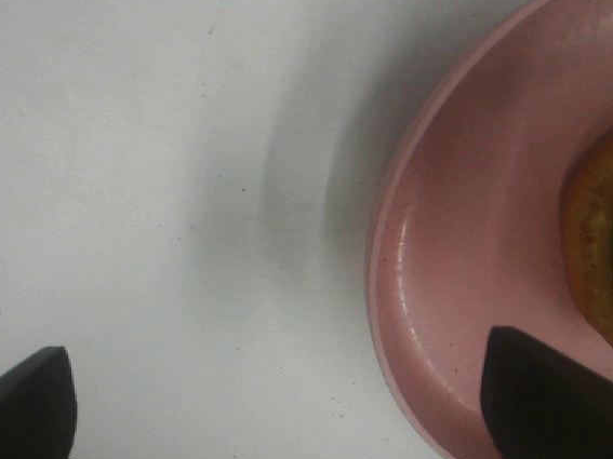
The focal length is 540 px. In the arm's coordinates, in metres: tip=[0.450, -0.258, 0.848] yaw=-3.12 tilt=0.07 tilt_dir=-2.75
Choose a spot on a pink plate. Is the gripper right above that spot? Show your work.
Pink plate: pixel (431, 308)
Going straight down, the gripper lands at: (248, 236)
Offset right in the picture: about 0.072 m
Offset up in the picture: about -0.030 m
Picture right, in the arm's axes = (cos(yaw), sin(yaw)) = (cos(-3.12), sin(-3.12)) = (-1.000, -0.022)
Picture up, in the arm's axes = (-sin(yaw), cos(yaw)) = (0.022, -1.000)
Move = offset right * picture right + offset up * picture up = 0.072 * (-1.000, -0.022) + (-0.030) * (0.022, -1.000) = (-0.073, 0.028) m
Target = tip + move = (0.450, -0.258) + (-0.073, 0.028) = (0.377, -0.230) m
Distance to move = sqrt((-0.073)^2 + 0.028^2) = 0.078 m
Lined up (within 0.02 m)? 0.078 >= 0.02, so no
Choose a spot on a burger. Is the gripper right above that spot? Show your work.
Burger: pixel (595, 243)
Going straight down, the gripper lands at: (248, 236)
Offset right in the picture: about 0.118 m
Offset up in the picture: about 0.004 m
Picture right, in the arm's axes = (cos(yaw), sin(yaw)) = (cos(-3.12), sin(-3.12)) = (-1.000, -0.022)
Picture up, in the arm's axes = (-sin(yaw), cos(yaw)) = (0.022, -1.000)
Move = offset right * picture right + offset up * picture up = 0.118 * (-1.000, -0.022) + 0.004 * (0.022, -1.000) = (-0.118, -0.007) m
Target = tip + move = (0.450, -0.258) + (-0.118, -0.007) = (0.332, -0.265) m
Distance to move = sqrt((-0.118)^2 + (-0.007)^2) = 0.118 m
Lined up (within 0.02 m)? 0.118 >= 0.02, so no
